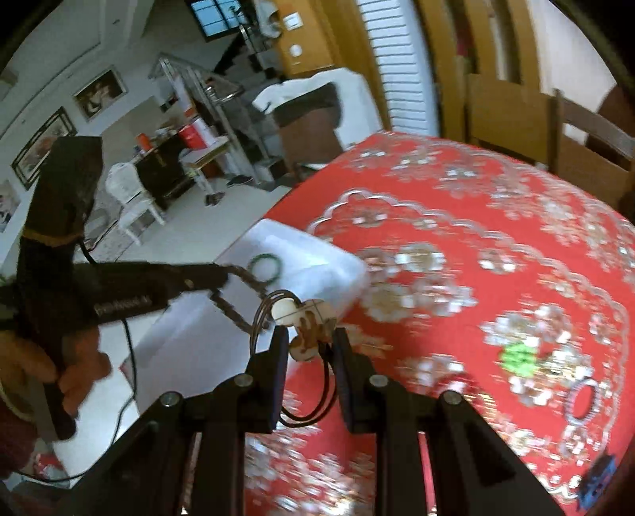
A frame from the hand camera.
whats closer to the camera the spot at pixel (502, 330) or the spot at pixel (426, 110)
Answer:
spot at pixel (502, 330)
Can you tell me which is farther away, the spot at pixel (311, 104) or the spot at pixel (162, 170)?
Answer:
spot at pixel (162, 170)
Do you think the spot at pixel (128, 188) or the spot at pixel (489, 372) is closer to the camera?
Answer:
spot at pixel (489, 372)
